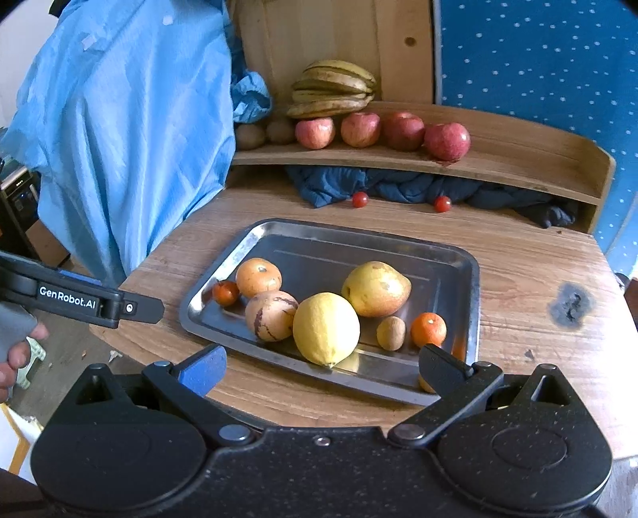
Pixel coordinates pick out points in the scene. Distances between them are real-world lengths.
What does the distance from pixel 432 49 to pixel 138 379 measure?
0.54 meters

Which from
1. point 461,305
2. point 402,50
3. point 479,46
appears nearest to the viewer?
point 461,305

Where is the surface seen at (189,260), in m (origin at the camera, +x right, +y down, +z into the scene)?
(-0.186, -0.020, 0.389)

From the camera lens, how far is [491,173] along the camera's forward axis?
0.36 meters

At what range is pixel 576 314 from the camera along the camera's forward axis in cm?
24.6

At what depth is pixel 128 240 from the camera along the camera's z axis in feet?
1.25

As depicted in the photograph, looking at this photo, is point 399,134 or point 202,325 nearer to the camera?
point 202,325

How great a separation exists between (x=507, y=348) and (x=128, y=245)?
50.6 cm

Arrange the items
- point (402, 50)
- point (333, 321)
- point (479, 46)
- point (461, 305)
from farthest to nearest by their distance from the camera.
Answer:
point (402, 50)
point (479, 46)
point (461, 305)
point (333, 321)

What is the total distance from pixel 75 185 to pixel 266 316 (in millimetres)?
418

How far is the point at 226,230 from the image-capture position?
43.4 centimetres

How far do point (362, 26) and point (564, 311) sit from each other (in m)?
0.51

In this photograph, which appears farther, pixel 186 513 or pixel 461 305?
pixel 461 305

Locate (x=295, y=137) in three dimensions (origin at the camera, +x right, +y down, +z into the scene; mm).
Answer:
(-48, -242, 489)

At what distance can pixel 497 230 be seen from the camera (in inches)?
14.57

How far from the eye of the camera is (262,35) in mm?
420

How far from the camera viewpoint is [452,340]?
0.839 feet

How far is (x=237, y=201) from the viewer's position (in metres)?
0.50

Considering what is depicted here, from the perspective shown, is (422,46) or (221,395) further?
(422,46)

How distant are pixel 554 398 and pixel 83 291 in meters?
0.22

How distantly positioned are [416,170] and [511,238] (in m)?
0.17

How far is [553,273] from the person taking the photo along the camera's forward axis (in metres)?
0.30

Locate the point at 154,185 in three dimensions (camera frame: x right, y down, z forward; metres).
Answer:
(-0.270, -0.143, 0.410)
